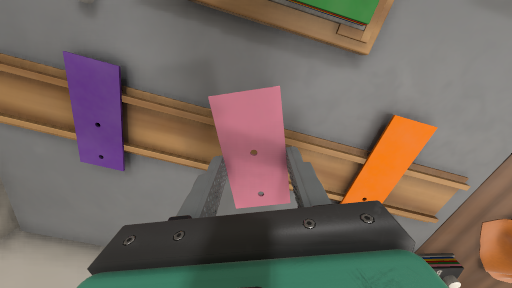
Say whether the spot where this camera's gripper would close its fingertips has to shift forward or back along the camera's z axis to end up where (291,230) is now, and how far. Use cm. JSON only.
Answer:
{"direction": "back", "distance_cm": 9.9}

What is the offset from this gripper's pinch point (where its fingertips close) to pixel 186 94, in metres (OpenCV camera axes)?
(-0.082, -0.074, 0.048)

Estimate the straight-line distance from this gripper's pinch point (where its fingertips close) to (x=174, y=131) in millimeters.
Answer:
125

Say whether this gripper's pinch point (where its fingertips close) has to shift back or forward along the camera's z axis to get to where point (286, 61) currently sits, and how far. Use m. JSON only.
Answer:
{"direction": "forward", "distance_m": 0.031}

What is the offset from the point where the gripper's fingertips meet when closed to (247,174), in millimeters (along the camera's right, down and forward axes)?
(-8, 13, 1)

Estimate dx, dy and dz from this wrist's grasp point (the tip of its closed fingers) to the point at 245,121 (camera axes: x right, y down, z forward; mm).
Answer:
(-8, -33, -20)

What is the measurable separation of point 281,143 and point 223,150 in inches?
1.97

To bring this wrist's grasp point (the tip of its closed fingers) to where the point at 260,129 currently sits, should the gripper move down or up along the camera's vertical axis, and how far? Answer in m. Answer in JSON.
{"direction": "up", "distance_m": 0.027}

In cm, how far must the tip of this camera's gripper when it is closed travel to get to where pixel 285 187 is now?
3.9

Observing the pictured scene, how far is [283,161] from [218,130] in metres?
0.062

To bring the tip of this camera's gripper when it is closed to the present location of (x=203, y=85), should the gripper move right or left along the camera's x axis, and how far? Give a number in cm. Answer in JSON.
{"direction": "left", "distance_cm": 6.0}

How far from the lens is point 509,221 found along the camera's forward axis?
277mm

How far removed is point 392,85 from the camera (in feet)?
0.666

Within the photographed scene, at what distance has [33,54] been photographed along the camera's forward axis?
19.7 centimetres

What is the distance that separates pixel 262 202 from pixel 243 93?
0.106 meters

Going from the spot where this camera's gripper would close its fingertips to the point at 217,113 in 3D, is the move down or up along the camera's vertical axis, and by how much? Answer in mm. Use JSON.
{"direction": "up", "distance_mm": 39}

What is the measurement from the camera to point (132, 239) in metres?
0.072

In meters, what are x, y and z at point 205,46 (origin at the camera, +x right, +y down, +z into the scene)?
(-0.054, -0.103, 0.191)

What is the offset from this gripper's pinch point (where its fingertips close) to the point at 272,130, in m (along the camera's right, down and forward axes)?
(0.014, -0.026, -0.017)

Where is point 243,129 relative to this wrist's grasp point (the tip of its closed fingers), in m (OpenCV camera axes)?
(-0.010, -0.027, -0.017)
